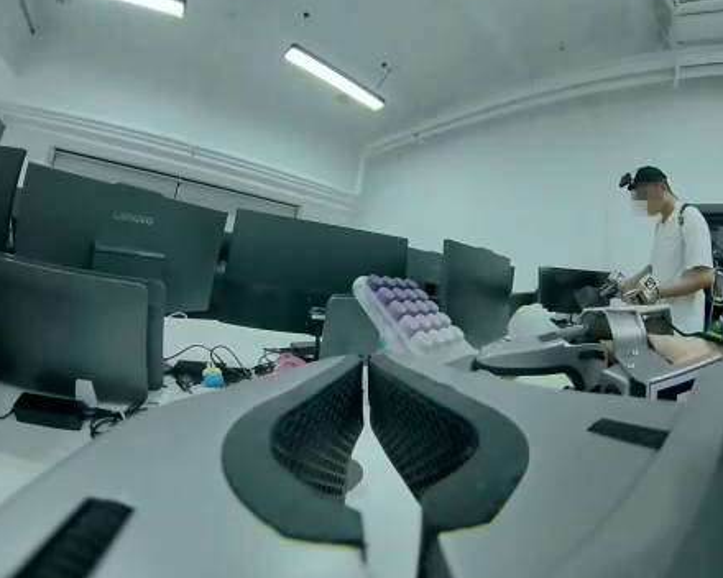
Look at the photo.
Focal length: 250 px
Prompt: Which sits closer to the camera, the spot @ (x=406, y=309) or the spot at pixel (x=311, y=119), in this frame?
Response: the spot @ (x=406, y=309)

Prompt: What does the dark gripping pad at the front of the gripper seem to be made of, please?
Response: It seems to be made of black rubber or a similar soft plastic.

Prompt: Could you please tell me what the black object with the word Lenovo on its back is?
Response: A computer monitor.

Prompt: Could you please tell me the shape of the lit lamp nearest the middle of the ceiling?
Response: It is a long, narrow rectangle.

Prompt: Find the depth of the spot at pixel (x=221, y=58). No need to be exact.
Response: approx. 1.8 m

Prompt: The spot at pixel (x=275, y=309) — depth? No need to be exact.
Response: approx. 0.8 m

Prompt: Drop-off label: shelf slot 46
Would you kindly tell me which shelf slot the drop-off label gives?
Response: Slot 46.

Prompt: I'd like to know the distance between the spot @ (x=406, y=309) and the spot at pixel (x=199, y=242). No need to be exact.
Response: approx. 0.6 m

